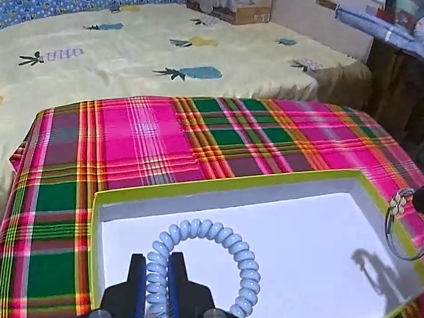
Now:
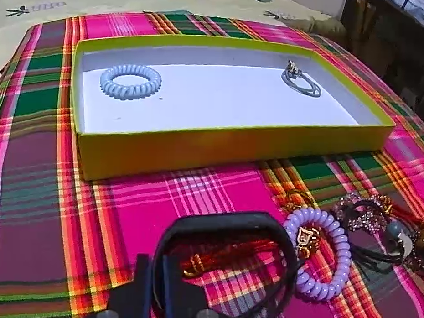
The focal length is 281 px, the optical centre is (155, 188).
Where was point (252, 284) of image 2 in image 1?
out of view
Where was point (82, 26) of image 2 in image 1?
[98, 121]
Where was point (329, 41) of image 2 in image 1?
[366, 118]
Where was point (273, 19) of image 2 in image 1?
[302, 74]
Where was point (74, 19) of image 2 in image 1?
[89, 106]
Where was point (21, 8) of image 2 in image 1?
[36, 55]
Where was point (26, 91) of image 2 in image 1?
[37, 252]
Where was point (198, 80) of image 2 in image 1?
hidden
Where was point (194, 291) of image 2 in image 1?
on the gripper
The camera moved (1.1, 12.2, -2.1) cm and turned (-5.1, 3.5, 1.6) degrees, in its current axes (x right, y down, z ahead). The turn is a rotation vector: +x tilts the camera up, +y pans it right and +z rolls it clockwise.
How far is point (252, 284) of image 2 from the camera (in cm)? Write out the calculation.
In image 1: out of view, so can't triangulate
Depth: about 12.8 cm
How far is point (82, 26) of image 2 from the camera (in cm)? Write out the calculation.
In image 1: (98, 121)
Lens distortion: too large to triangulate
Depth: about 34.3 cm
